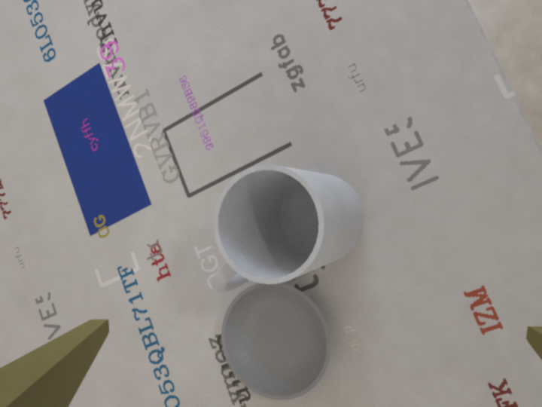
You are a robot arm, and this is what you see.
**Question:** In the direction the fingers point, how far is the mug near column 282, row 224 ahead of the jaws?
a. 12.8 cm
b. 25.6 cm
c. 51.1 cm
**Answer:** b.

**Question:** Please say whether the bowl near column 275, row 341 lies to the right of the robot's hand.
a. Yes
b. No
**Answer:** b.

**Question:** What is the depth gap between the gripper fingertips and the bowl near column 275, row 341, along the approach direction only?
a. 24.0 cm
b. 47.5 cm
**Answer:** a.

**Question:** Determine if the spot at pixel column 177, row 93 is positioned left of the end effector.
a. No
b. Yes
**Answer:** b.

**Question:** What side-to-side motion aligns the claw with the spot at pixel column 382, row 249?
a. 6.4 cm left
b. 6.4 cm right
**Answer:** b.

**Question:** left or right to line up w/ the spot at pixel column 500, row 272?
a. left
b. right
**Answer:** b.

